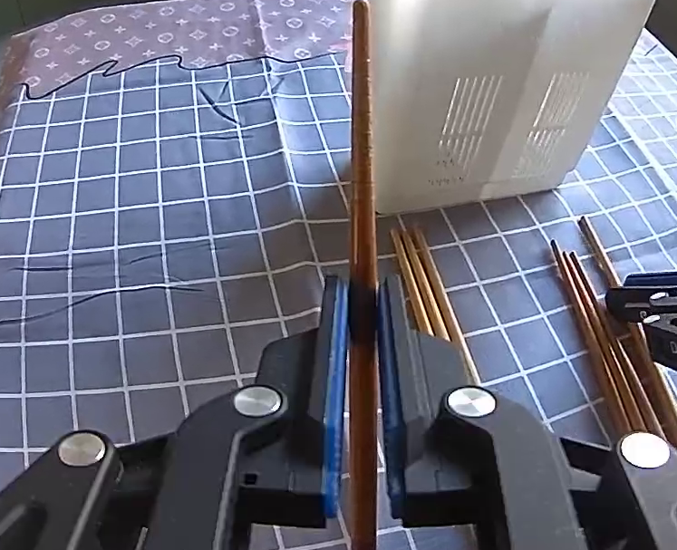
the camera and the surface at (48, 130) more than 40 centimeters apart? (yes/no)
no
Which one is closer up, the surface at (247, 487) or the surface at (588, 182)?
the surface at (247, 487)
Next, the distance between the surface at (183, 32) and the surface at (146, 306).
25.0 centimeters
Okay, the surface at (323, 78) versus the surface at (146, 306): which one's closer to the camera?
the surface at (146, 306)
